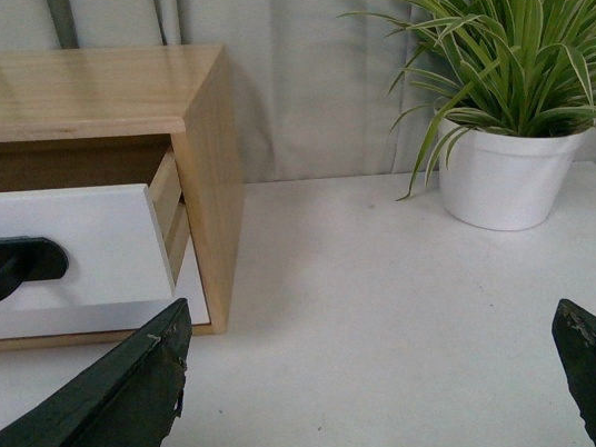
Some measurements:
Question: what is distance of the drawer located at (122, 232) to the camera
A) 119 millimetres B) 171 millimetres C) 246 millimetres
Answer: C)

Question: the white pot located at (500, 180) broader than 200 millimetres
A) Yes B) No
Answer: B)

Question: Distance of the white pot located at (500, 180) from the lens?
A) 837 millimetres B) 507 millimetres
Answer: B)

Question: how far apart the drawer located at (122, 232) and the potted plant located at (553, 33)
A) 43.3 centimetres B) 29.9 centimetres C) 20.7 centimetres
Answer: A)

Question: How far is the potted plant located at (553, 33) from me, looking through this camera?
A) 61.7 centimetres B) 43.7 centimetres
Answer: B)

